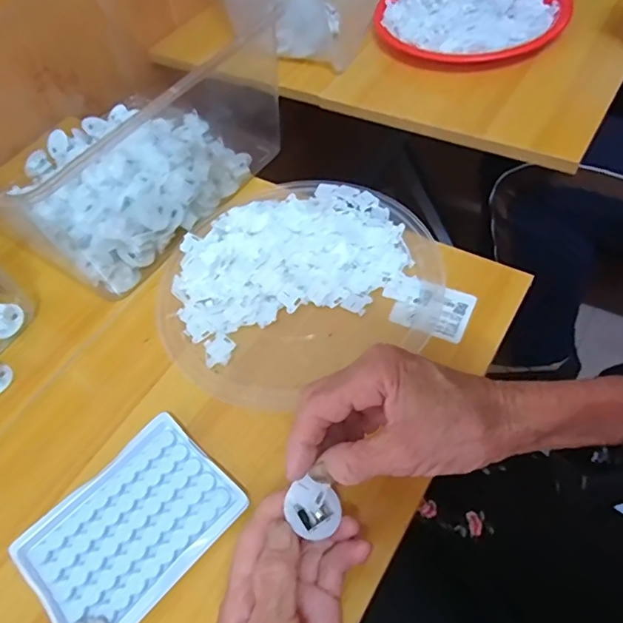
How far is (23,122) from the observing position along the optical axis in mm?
610

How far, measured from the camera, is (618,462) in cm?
27.9

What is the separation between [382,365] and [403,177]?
26.90 inches

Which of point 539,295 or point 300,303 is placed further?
point 539,295

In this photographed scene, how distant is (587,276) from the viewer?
71.4 cm

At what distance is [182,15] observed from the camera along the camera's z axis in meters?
0.716

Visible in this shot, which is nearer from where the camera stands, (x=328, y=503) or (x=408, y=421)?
(x=408, y=421)

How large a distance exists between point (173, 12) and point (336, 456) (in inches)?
26.86

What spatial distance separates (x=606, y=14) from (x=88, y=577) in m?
0.752

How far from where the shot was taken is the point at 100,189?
460 mm

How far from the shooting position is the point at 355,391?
0.275 metres

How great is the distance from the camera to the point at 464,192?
2.634ft

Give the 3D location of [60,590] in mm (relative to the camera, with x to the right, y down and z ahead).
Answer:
(-155, 171, 318)

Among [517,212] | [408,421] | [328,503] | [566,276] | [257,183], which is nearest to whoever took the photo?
[408,421]

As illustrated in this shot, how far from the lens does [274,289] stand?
1.413 ft

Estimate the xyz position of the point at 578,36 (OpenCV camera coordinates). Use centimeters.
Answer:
(30.5, -31.4, 59.0)

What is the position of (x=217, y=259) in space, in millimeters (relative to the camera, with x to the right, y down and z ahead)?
(-81, -45, 445)

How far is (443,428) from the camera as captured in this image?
0.252 meters

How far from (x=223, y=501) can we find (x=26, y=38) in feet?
1.835

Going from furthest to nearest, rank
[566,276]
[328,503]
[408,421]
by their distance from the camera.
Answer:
[566,276], [328,503], [408,421]

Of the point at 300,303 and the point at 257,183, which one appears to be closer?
the point at 300,303

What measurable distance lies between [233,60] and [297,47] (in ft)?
0.270
